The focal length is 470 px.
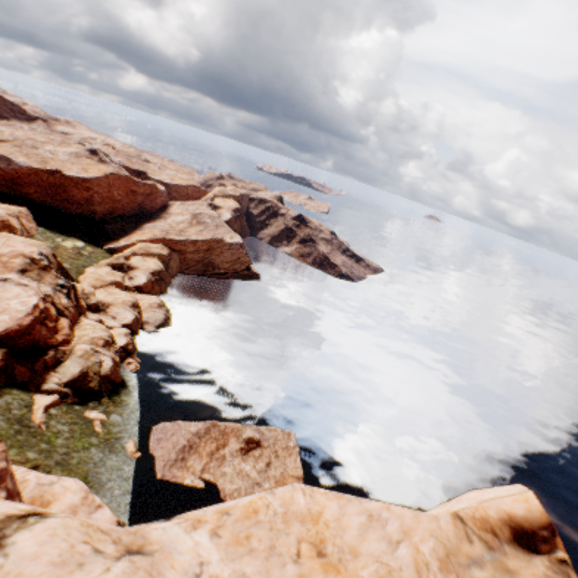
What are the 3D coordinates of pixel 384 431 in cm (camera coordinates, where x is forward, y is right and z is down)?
(5351, 1114, 1654)

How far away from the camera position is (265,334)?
68.4 metres

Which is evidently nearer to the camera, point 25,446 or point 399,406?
point 25,446

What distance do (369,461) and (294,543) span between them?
129 ft

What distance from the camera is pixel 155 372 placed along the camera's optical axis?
5107cm

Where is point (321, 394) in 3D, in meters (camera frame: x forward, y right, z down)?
(57.09, 4.10, 13.04)

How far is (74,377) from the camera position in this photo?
40611 millimetres

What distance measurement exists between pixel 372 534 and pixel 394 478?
37676 millimetres

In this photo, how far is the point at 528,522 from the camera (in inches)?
549

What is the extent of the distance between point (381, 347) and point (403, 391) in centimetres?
1344

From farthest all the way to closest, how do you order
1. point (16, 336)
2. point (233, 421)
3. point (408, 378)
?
1. point (408, 378)
2. point (233, 421)
3. point (16, 336)

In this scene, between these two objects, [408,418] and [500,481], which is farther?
[408,418]

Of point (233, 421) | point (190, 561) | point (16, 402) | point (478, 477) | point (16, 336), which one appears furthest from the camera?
point (478, 477)

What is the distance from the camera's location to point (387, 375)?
2670 inches

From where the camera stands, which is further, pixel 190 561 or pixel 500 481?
pixel 500 481

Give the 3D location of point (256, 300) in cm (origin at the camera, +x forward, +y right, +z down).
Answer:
(7999, -523, 219)

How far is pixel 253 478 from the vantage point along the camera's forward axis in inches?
1562

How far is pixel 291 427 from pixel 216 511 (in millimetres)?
38367

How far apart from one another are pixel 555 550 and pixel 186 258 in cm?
7137

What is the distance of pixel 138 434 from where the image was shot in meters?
41.5

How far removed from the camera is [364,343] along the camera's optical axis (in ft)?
252

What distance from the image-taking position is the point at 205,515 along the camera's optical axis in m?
11.6

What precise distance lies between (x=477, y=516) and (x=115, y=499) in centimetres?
2869
